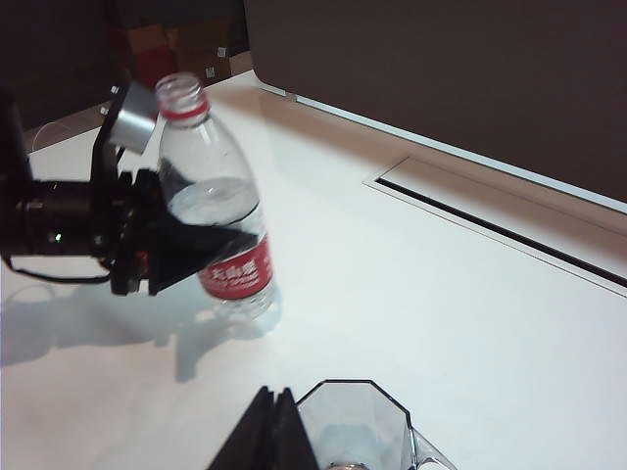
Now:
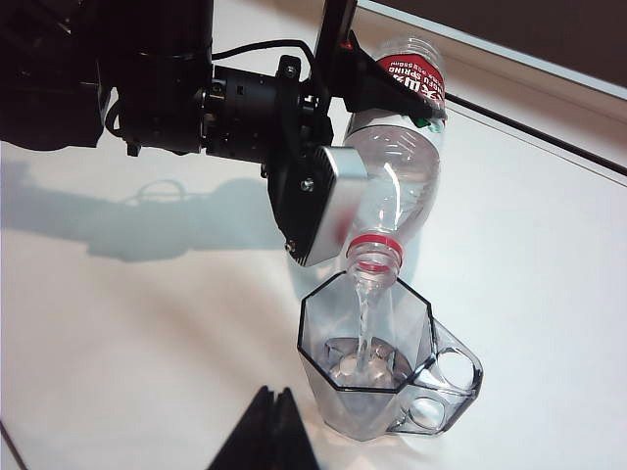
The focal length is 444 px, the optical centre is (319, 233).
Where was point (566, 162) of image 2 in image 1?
[532, 257]
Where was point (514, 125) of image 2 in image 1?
[482, 224]
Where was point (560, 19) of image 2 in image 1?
[515, 129]
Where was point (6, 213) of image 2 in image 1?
out of view
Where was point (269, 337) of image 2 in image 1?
hidden
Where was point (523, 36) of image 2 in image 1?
[484, 143]
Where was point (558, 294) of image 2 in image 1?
[535, 390]
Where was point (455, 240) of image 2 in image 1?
[434, 337]
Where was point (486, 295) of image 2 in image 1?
[467, 393]
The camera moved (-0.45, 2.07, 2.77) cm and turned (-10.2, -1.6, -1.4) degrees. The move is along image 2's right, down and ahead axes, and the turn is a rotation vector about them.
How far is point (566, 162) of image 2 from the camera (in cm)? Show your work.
Match in image 1: (532, 257)
Lens distortion: small
Corrected for the turn = (532, 257) rotated by (10.2, 1.6, 1.4) degrees = (549, 183)
Parallax in y = 183 − 162 = 21 px
Pixels from centre = 183 − 233 = -50 px
Depth = (focal length × move down − pixels from centre × move ahead) ÷ parallax = (444 × 2.07 − (-50) × 2.77) ÷ 21 = (919.08 − (-138.5)) ÷ 21 = 1057.58 ÷ 21 = 50.4 cm
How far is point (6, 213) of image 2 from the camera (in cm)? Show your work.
Match in image 1: out of view, so can't triangulate
Depth ≈ 47.5 cm
